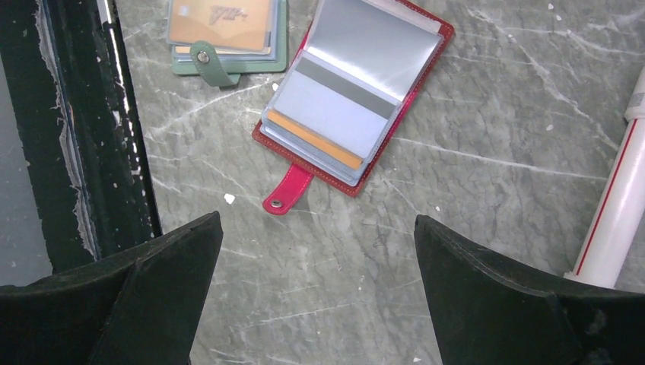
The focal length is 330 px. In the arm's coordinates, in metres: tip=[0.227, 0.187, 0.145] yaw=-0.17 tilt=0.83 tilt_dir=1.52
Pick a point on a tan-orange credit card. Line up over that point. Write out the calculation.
Tan-orange credit card: pixel (281, 119)
Spot straight below the gripper: (342, 195)
Gap right in the image ≈ -0.048 m
Gap up in the image ≈ 0.063 m
Image right, in the arm's axes = (cos(yaw), sin(yaw)) = (cos(-0.17), sin(-0.17)) = (0.986, -0.169)
Image up, in the arm's axes = (-sin(yaw), cos(yaw)) = (0.169, 0.986)
Move = gap right × image right + gap up × image up = -0.048 × (0.986, -0.169) + 0.063 × (0.169, 0.986) = (-0.037, 0.070) m
Goal = tip + move = (0.227, 0.187) + (-0.037, 0.070) = (0.190, 0.257) m
Distance to move = √((-0.037)² + 0.070²) = 0.079 m
Lined up before moving (within 0.02 m)? 0.079 ≥ 0.02, so no
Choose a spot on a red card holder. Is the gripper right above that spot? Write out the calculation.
Red card holder: pixel (290, 190)
Spot straight below the gripper: (342, 195)
Gap right in the image ≈ -0.044 m
Gap up in the image ≈ 0.005 m
Image right, in the arm's axes = (cos(yaw), sin(yaw)) = (cos(-0.17), sin(-0.17)) = (0.986, -0.169)
Image up, in the arm's axes = (-sin(yaw), cos(yaw)) = (0.169, 0.986)
Move = gap right × image right + gap up × image up = -0.044 × (0.986, -0.169) + 0.005 × (0.169, 0.986) = (-0.043, 0.012) m
Goal = tip + move = (0.227, 0.187) + (-0.043, 0.012) = (0.184, 0.199) m
Distance to move = √((-0.043)² + 0.012²) = 0.045 m
Lined up (within 0.02 m)? 0.045 ≥ 0.02, so no
